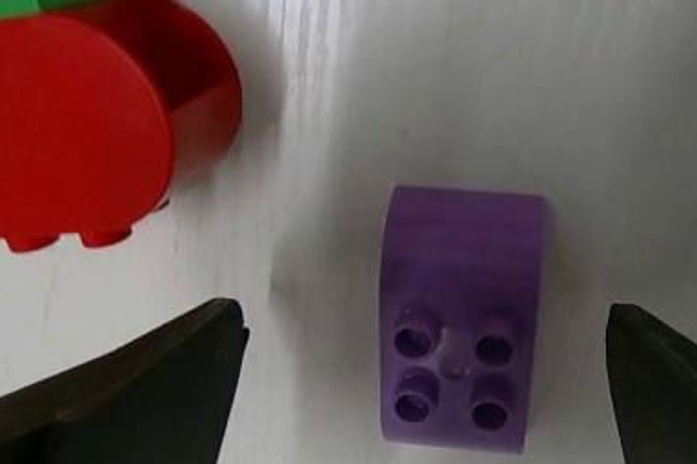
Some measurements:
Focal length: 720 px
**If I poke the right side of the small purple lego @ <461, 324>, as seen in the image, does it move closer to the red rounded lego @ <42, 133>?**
Yes

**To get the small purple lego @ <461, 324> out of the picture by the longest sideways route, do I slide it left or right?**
Left

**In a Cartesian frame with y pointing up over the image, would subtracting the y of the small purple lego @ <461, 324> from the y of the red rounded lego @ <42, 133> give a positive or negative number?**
Positive

